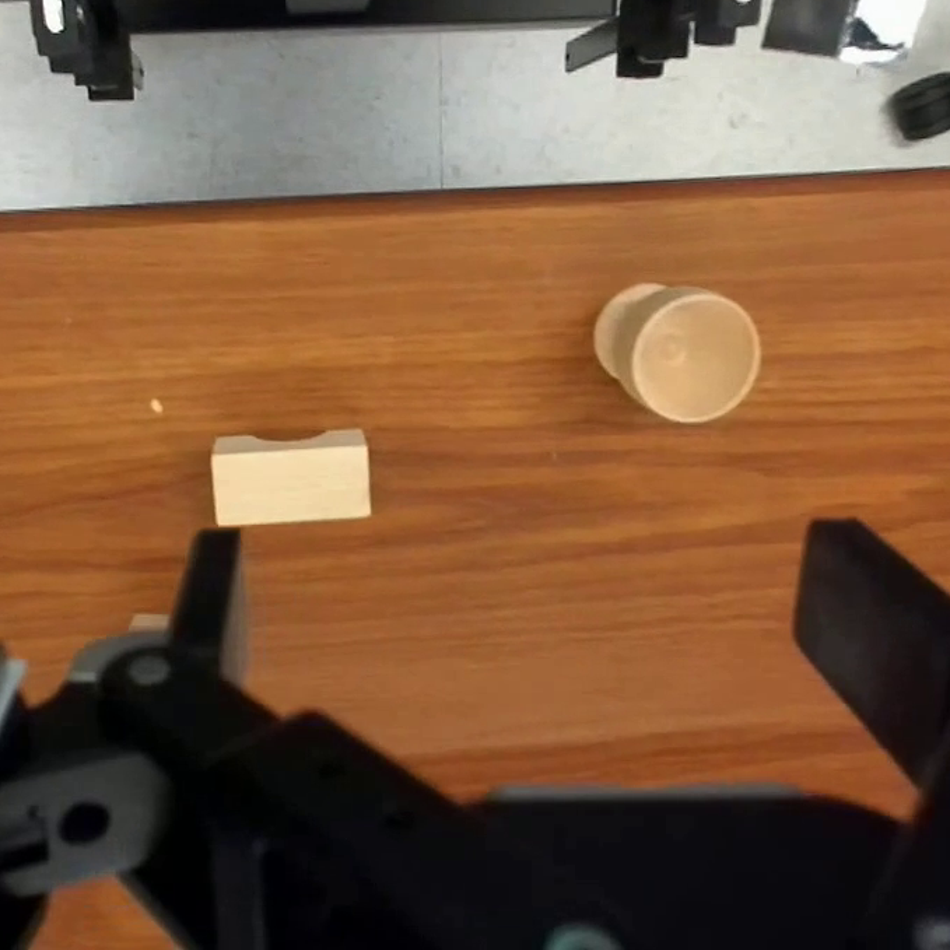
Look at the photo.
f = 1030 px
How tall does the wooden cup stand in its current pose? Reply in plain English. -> The wooden cup stands 5.8 cm high.
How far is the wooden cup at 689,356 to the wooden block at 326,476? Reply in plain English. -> Measured in 3D, the distance from the wooden cup at 689,356 to the wooden block at 326,476 is 13.8 cm.
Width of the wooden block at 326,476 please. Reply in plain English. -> For the wooden block at 326,476, the width is 3.1 cm.
